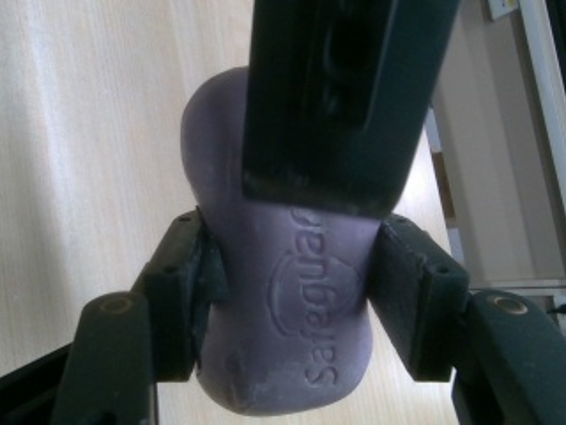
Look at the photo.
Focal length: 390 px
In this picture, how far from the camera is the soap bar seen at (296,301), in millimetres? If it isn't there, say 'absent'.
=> 81 mm.
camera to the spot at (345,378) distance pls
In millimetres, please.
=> 92 mm.
